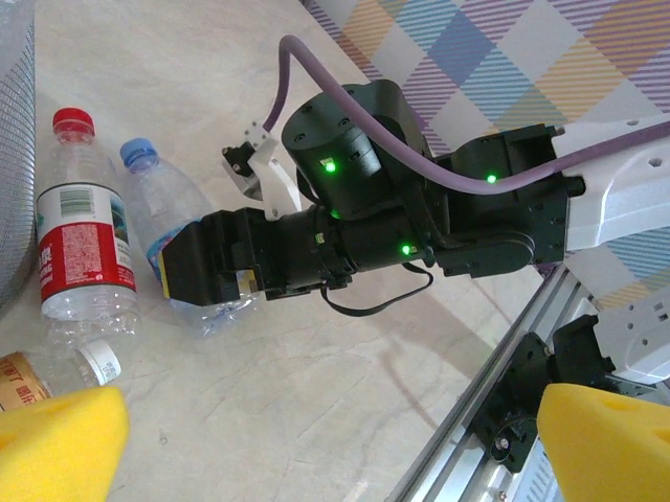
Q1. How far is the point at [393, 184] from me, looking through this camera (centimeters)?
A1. 23.2 cm

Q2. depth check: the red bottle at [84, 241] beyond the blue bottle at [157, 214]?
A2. no

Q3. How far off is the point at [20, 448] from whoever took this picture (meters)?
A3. 0.064 m

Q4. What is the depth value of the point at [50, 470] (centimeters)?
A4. 6.9 cm

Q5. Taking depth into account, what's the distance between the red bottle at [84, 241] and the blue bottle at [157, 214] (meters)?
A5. 0.076 m

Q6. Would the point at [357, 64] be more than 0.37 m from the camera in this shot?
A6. yes

